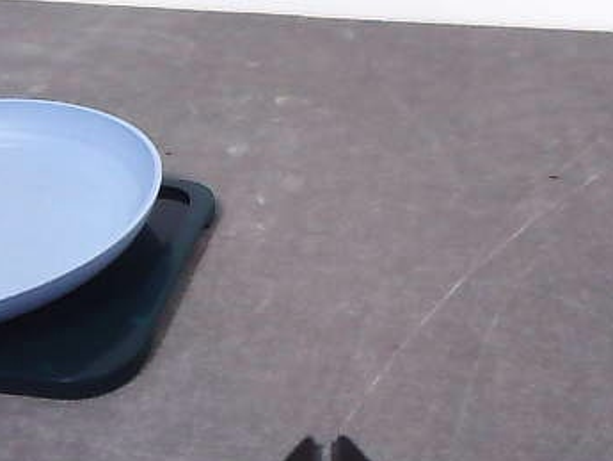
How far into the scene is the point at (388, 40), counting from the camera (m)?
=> Maybe 0.670 meters.
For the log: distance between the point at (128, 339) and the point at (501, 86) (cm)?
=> 37.3 centimeters
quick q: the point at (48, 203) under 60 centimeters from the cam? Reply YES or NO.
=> YES
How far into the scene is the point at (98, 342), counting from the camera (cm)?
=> 31.8 centimeters.
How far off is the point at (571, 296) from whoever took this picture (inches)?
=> Depth: 14.3 inches.
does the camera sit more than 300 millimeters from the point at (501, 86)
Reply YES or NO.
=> YES
